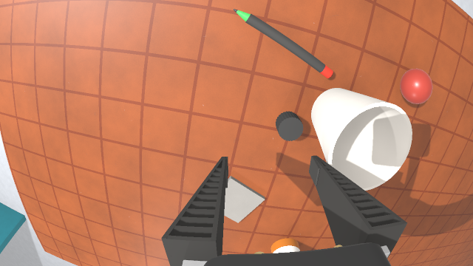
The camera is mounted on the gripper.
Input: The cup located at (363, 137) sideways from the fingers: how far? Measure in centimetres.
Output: Right 10.5 cm.
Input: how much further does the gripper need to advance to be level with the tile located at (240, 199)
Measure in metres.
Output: 0.068 m.
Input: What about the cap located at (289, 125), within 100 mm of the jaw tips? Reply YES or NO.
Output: YES.
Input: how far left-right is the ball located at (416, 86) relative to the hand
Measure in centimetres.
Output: Right 15.9 cm.
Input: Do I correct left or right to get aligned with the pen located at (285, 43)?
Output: Right.
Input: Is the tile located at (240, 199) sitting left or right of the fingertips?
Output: Left.
